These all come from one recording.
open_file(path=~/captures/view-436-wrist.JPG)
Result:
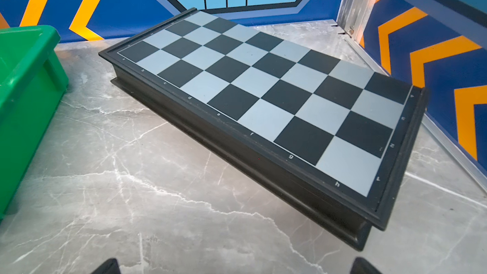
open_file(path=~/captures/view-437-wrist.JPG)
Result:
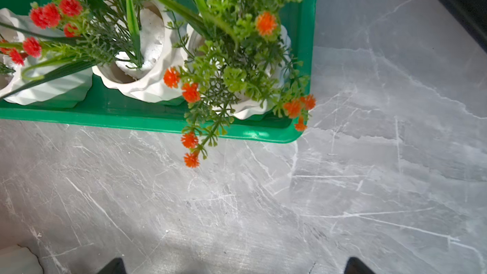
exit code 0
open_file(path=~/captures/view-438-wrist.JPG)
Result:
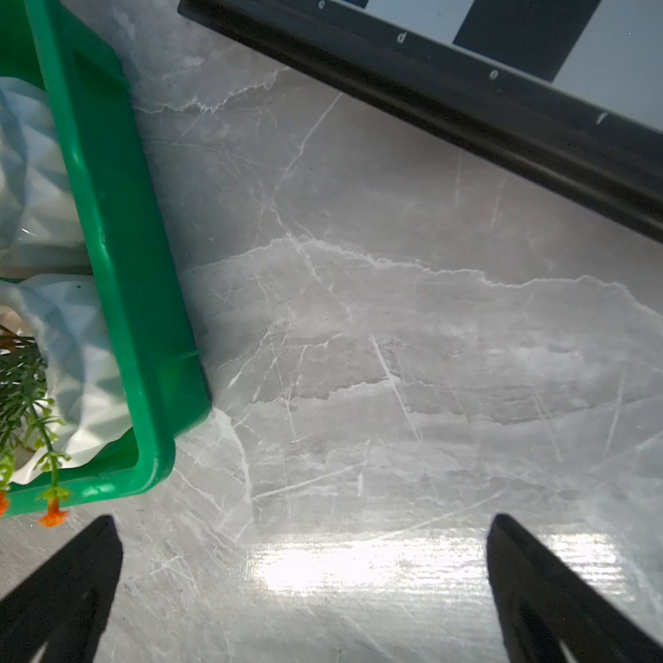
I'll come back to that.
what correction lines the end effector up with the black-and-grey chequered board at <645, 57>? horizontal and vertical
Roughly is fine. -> right: 10 cm, up: 10 cm
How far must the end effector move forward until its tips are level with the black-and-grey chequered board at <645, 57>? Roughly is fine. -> around 7 cm
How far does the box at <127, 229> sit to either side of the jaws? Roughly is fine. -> left: 9 cm
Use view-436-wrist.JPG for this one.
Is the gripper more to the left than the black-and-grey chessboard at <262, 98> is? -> yes
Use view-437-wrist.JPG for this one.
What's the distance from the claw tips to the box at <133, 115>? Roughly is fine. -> around 17 cm
